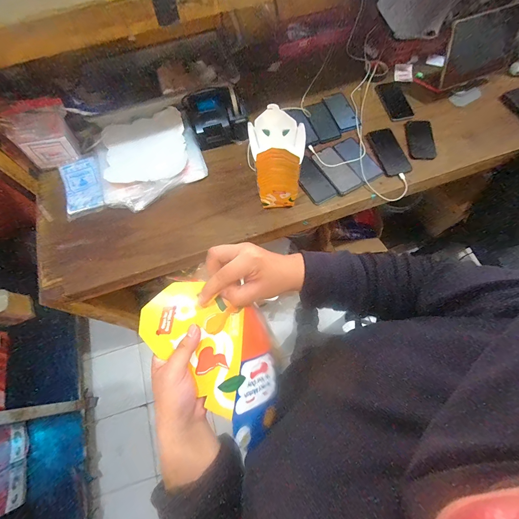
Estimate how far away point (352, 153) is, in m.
0.807
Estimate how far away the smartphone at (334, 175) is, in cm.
79.2
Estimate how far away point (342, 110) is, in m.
0.866
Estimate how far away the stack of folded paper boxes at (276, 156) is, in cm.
68.4
